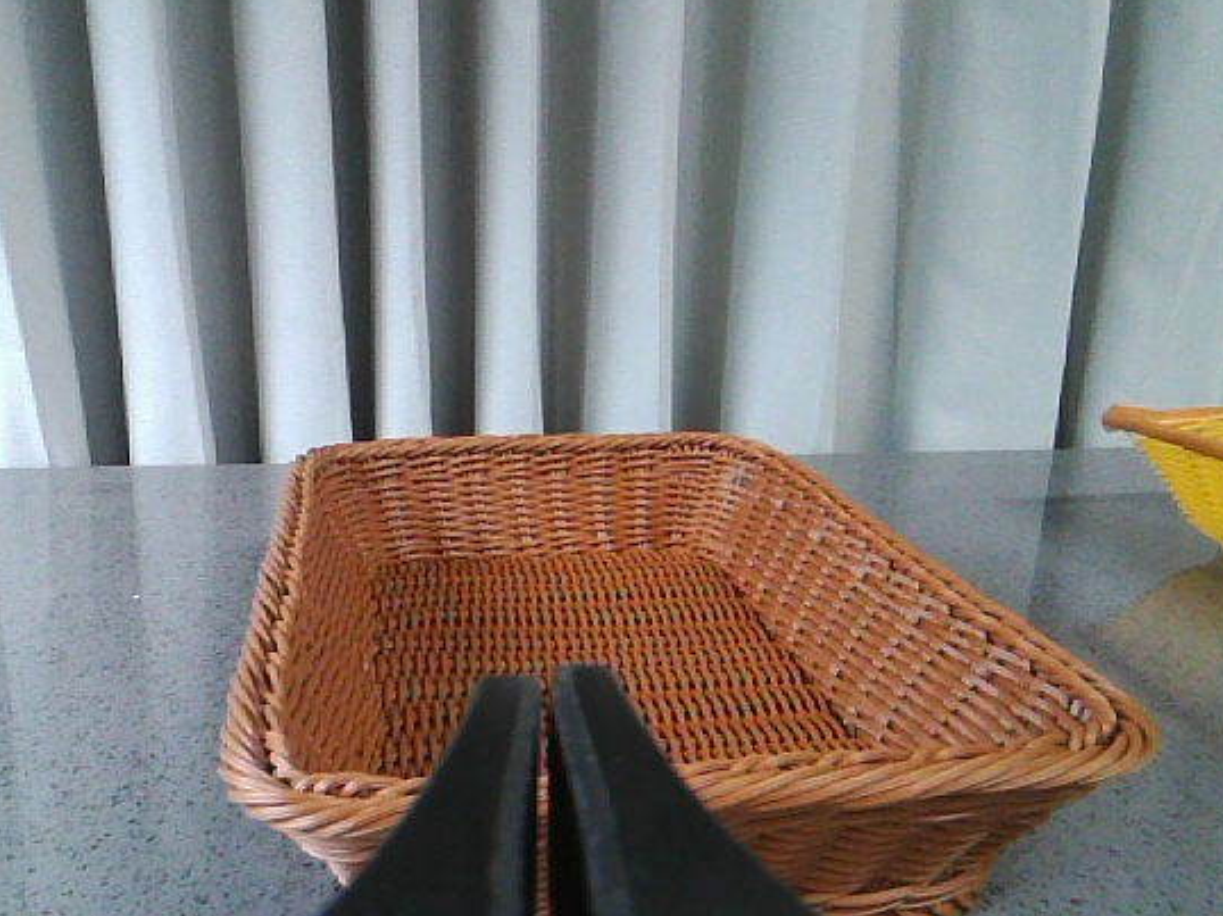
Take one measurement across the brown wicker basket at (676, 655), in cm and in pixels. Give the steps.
True span ≈ 25.2 cm
Edge pixels: (250, 631), (1150, 719)
Span in pixels = √((1150 - 250)² + (719 - 631)²) = 904 px
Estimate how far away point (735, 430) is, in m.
0.80
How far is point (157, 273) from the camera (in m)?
0.72
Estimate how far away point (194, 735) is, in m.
0.41
